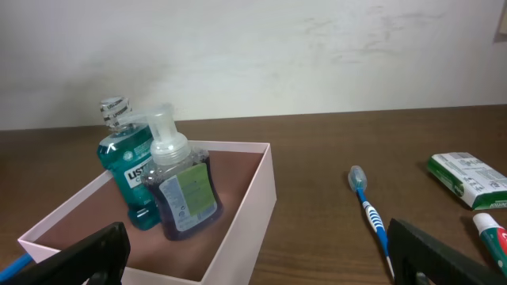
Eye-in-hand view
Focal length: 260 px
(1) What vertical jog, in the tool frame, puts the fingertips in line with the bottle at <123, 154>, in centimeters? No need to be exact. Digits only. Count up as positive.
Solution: -6
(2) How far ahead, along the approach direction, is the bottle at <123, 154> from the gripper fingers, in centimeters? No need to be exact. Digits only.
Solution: 19
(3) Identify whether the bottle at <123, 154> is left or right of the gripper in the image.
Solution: left
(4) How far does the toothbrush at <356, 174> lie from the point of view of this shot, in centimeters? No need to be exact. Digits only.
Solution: 36
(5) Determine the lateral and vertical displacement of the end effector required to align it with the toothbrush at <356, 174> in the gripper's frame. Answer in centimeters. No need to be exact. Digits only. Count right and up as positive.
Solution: [15, -12]
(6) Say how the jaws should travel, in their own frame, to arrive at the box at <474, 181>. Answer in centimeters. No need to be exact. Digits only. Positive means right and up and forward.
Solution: [27, -10, 19]
